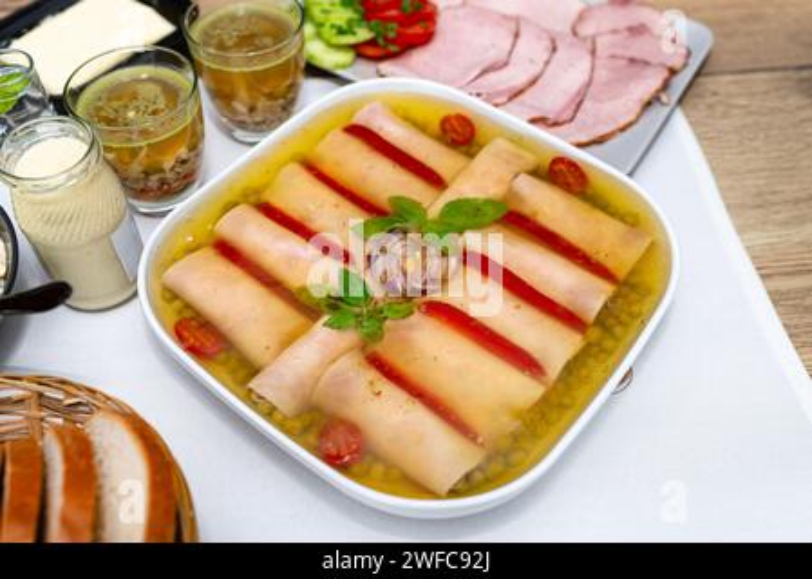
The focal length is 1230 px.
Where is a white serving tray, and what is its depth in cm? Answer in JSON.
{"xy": [288, 442], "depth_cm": 72.4}
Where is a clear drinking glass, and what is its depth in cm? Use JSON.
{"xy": [143, 122], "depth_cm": 84.2}
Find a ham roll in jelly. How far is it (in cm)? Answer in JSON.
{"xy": [396, 426], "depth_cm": 73.8}
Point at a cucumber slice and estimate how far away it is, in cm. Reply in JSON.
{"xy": [344, 31], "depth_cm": 97.8}
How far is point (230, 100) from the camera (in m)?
0.911
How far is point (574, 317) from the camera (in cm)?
79.2
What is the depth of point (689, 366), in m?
0.806
